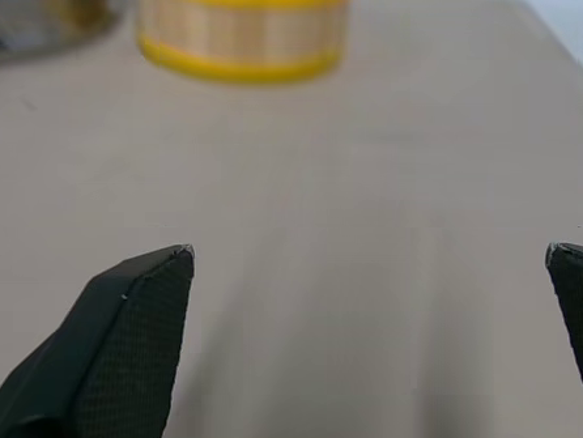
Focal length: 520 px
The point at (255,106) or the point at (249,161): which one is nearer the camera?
The point at (249,161).
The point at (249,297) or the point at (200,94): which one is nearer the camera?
The point at (249,297).
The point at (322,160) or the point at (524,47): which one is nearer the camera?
The point at (322,160).
